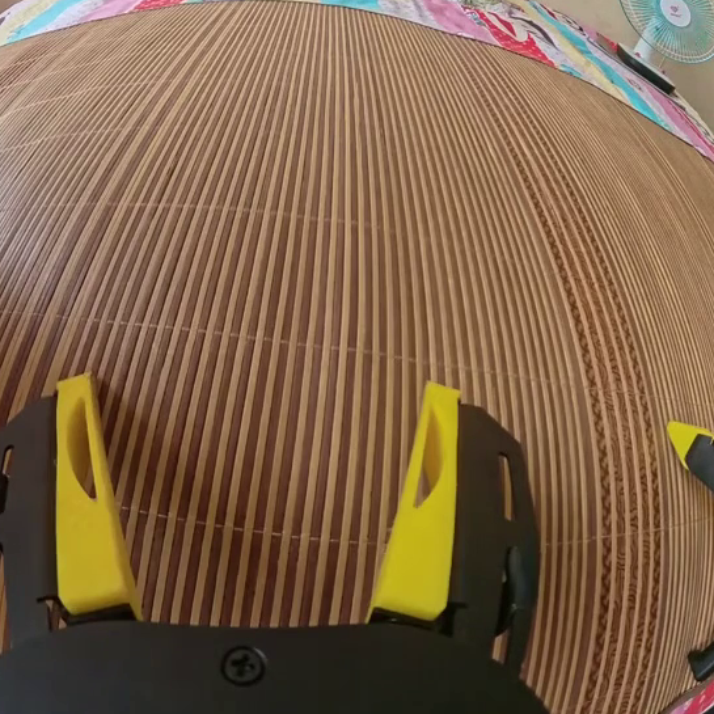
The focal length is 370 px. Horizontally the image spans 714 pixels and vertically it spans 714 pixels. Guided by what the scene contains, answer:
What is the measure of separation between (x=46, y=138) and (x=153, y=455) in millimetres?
336

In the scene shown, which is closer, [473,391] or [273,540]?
[273,540]

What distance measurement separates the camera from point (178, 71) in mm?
302

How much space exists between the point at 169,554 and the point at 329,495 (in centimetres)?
7.6

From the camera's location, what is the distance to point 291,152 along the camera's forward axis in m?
0.26

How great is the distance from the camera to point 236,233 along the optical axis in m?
0.21

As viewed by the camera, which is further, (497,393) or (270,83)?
(270,83)

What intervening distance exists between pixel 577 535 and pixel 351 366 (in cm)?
16.1

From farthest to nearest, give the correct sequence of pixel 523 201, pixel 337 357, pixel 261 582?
pixel 523 201 > pixel 337 357 > pixel 261 582

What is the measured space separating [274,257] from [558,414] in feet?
0.63

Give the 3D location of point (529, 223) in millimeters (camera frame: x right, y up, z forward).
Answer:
(145, 107, 283)

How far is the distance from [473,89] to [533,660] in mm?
537

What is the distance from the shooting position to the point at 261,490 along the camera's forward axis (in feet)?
0.50

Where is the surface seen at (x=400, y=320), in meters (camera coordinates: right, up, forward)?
(0.024, 0.020, 0.209)

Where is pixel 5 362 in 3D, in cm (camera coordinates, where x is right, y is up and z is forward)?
(-19.4, 0.0, 14.5)

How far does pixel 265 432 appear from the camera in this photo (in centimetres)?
16.5

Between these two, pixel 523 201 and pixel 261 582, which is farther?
pixel 523 201

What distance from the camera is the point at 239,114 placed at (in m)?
0.27

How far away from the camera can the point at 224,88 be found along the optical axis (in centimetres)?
29.2

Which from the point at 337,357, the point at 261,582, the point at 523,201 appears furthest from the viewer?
the point at 523,201

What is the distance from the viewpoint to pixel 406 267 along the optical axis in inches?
8.95

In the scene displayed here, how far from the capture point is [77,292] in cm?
17.2

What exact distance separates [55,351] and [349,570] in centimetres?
18.9
